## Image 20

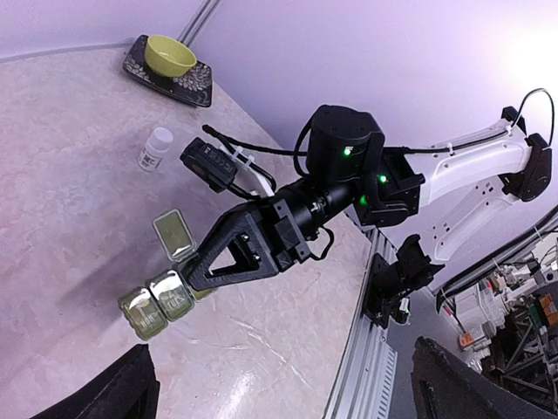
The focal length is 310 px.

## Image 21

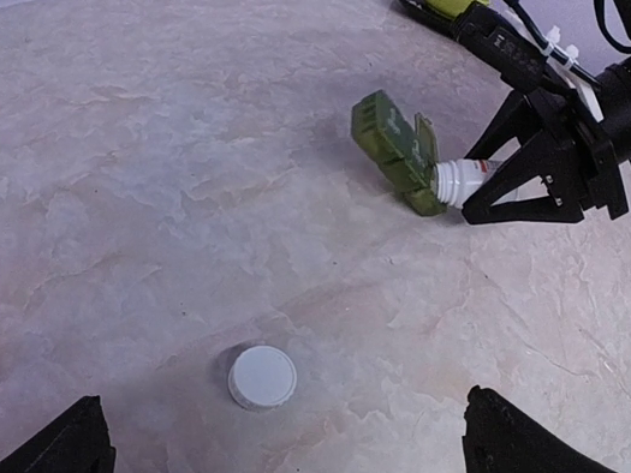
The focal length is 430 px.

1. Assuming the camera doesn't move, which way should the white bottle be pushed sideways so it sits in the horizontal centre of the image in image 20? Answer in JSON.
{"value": "right"}
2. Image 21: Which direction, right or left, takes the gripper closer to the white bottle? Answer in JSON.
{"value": "right"}
